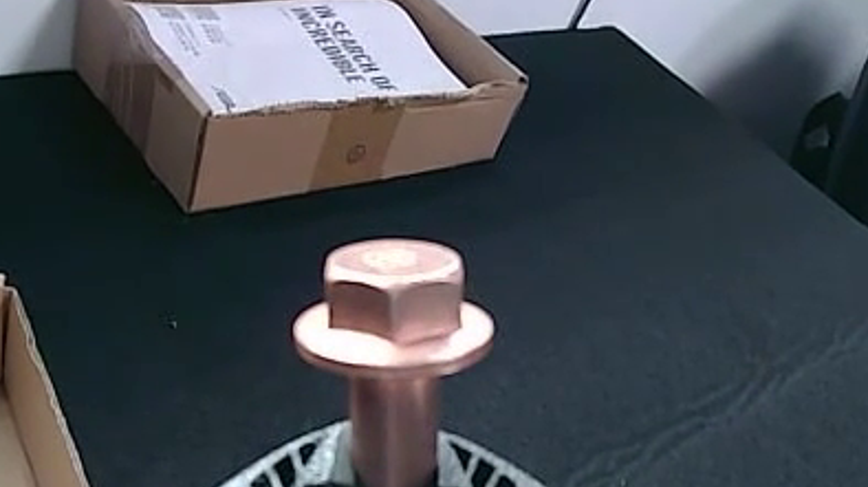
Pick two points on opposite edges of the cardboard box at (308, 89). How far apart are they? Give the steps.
Physical size ≈ 20.6 cm
Opposite edges: (93, 91), (525, 87)
Size in the image = √((525 - 93)² + (91 - 87)²) = 432 px
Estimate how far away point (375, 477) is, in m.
0.114
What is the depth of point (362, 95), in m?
0.459
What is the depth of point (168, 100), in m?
0.407
